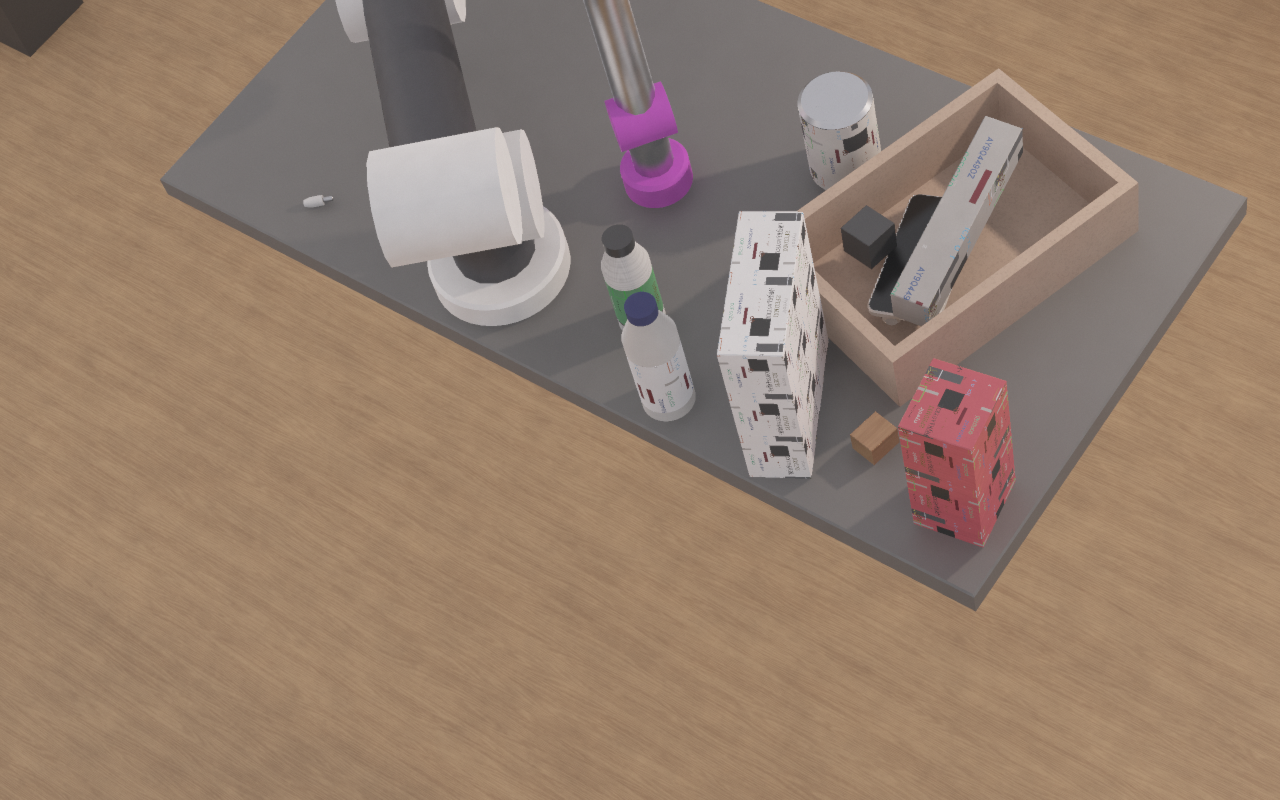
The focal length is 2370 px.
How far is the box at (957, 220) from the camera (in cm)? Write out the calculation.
Actual span ≈ 21.9 cm
Edges: (906, 319), (1008, 124)
Span in pixels = √((1008 - 906)² + (319 - 124)²) = 220 px
Depth = focal length × actual span / span in pixels = 2370 × 21.9 / 220 = 235.9 cm
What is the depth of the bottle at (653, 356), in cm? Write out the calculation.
Actual span ≈ 5.1 cm
Edges: (629, 364), (682, 348)
Span in pixels = √((682 - 629)² + (364 - 348)²) = 55 px
Depth = focal length × actual span / span in pixels = 2370 × 5.1 / 55 = 219.8 cm
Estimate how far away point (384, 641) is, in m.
3.271
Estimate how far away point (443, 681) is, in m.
3.220
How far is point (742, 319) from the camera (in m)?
2.071
